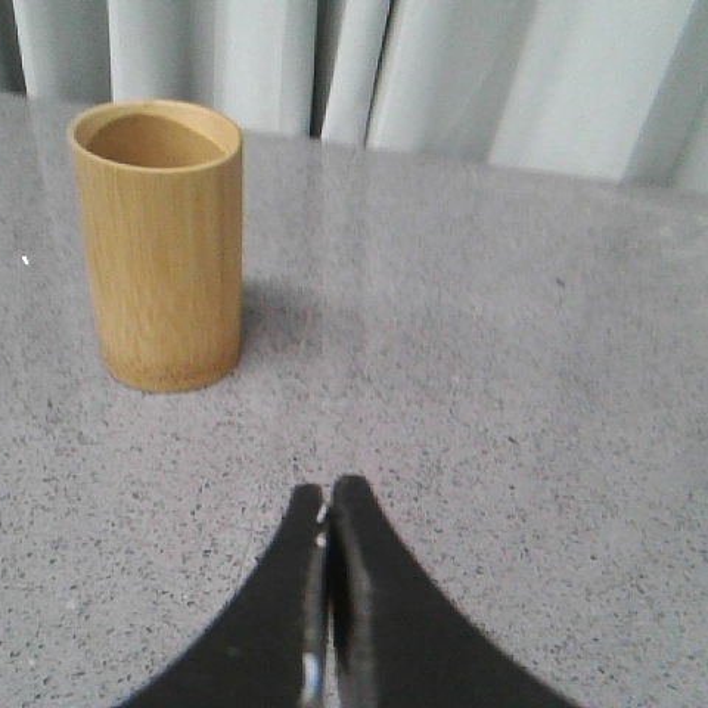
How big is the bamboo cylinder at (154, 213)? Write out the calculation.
Physical size ≈ 14.7 cm
Endpoints: (154, 101), (154, 390)
Apparent size = 390 - 101 = 289 px
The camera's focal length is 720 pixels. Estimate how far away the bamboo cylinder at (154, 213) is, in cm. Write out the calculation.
Depth = focal length * physical size / apparent size = 720 * 14.7 / 289 = 36.6 cm
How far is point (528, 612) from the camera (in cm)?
30.3
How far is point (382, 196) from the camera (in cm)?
59.7
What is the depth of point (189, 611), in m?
0.29
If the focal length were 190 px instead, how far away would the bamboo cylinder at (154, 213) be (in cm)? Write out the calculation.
Depth = focal length * physical size / apparent size = 190 * 14.7 / 289 = 9.7 cm
